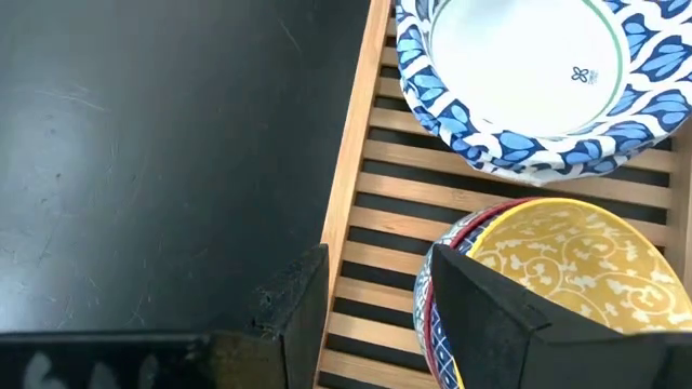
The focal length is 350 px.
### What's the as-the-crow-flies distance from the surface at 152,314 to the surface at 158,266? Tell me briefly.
Around 39 mm.

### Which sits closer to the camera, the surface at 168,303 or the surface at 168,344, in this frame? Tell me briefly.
Pretty sure it's the surface at 168,344.

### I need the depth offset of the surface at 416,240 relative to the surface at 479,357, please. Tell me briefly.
190 mm.

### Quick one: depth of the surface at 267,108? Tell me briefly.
I'd estimate 296 mm.

